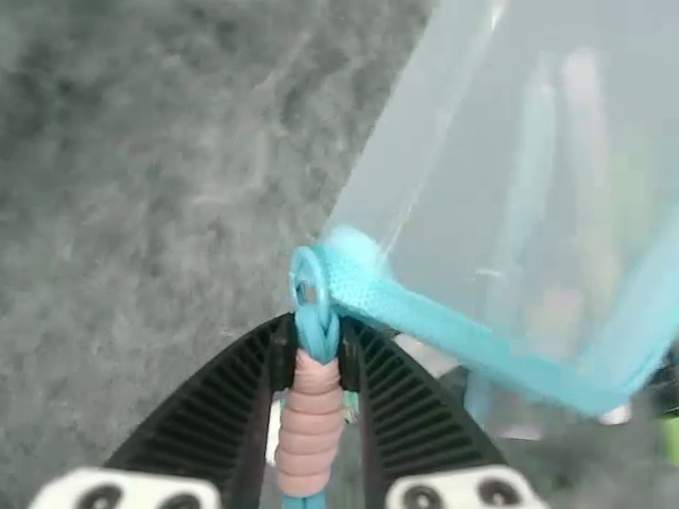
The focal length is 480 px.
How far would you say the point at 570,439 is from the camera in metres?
0.20

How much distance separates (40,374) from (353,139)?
5.33 inches

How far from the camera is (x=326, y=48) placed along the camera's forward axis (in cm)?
15.7

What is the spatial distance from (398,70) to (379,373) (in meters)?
0.10

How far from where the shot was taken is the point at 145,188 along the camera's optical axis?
15.8 cm

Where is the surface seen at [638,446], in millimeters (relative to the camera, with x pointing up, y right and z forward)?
(-83, 125, 207)

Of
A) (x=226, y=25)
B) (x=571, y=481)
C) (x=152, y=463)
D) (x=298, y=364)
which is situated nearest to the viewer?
(x=152, y=463)

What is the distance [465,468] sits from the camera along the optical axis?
0.268 feet

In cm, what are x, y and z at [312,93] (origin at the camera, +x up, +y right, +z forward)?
(5.4, -1.2, 15.9)

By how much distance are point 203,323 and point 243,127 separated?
7.0 centimetres

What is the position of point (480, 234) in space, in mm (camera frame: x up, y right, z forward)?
(7, 48, 177)

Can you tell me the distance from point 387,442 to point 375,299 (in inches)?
1.97

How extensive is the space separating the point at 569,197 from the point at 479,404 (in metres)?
0.09

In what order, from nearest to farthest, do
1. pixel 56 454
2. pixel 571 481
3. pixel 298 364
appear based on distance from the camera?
pixel 298 364 → pixel 56 454 → pixel 571 481

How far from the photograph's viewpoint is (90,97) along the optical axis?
0.15 metres

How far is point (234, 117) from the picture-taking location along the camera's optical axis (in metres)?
0.16

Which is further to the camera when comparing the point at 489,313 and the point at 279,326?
the point at 489,313

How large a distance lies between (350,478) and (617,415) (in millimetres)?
115

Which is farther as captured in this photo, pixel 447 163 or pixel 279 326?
pixel 447 163

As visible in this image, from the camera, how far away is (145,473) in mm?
75

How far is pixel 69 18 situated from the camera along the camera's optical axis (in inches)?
5.70

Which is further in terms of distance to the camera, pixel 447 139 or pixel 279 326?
pixel 447 139

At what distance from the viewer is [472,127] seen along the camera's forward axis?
0.17 m
